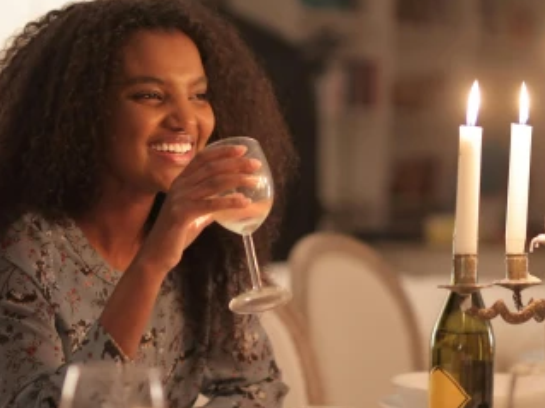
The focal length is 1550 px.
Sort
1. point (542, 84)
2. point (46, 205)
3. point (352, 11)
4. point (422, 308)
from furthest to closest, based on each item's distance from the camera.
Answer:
point (542, 84), point (352, 11), point (422, 308), point (46, 205)

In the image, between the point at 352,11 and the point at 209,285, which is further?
the point at 352,11

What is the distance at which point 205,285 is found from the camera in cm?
223

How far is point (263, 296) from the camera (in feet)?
5.85

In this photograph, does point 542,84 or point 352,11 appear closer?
point 352,11

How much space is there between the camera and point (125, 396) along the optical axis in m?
1.14

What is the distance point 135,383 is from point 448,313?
0.70 m

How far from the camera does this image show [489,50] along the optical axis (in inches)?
345

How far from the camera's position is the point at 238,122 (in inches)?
90.0

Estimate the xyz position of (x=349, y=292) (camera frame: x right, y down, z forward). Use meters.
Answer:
(0.16, 0.18, 3.20)

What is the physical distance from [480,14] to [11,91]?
679cm

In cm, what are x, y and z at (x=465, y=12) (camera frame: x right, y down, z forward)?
(107, -106, 850)

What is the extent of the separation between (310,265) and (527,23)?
6262 mm

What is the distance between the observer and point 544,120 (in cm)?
957

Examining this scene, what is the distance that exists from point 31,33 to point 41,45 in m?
0.10

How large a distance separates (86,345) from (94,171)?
38 cm

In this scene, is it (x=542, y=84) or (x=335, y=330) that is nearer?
(x=335, y=330)

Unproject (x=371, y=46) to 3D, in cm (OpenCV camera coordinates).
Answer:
(49, -78, 765)

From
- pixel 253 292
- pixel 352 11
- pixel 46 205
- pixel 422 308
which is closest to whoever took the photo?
pixel 253 292

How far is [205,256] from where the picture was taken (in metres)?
2.25

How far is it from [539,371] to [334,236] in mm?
1963

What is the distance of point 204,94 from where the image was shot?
87.8 inches

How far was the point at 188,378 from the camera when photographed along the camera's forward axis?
220cm
